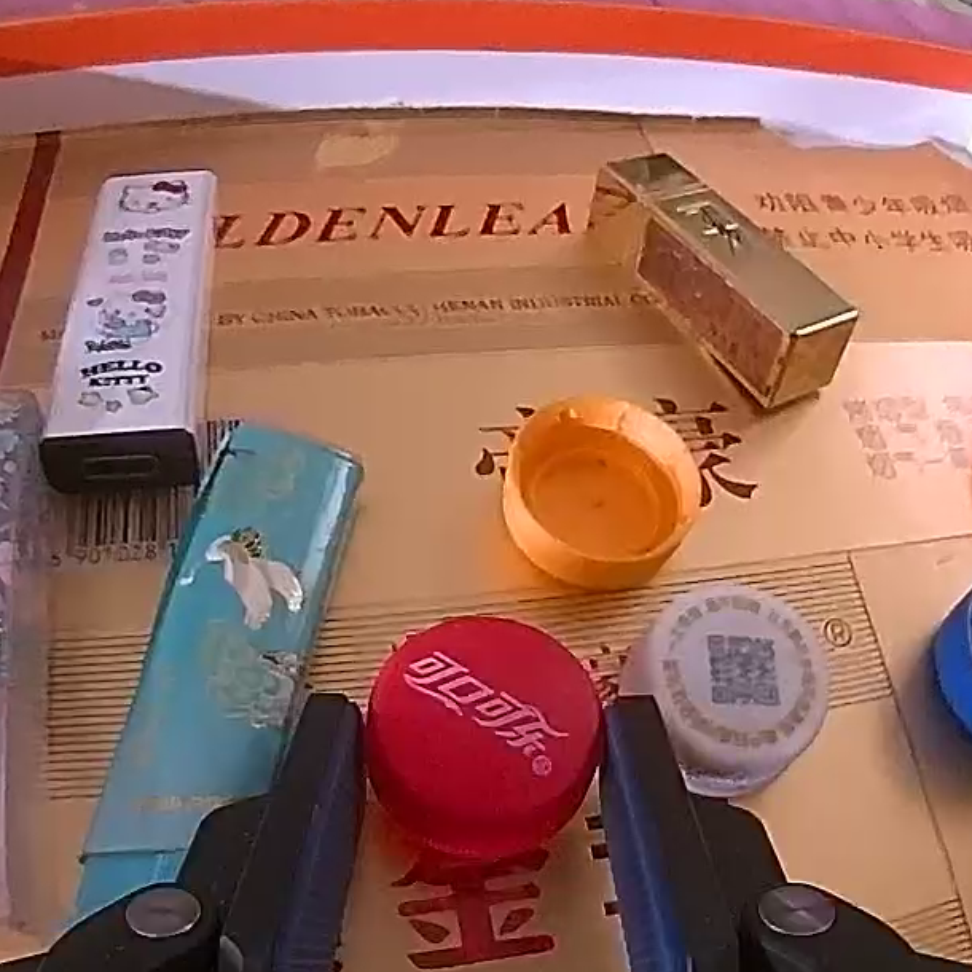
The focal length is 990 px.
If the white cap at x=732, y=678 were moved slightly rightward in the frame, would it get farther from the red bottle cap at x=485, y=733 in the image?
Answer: yes
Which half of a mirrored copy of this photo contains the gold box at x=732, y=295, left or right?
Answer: left
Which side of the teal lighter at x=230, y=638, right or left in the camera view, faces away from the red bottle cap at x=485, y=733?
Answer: left
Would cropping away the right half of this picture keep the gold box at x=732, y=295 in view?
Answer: no
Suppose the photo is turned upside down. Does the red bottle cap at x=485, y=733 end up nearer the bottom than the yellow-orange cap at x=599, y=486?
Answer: no
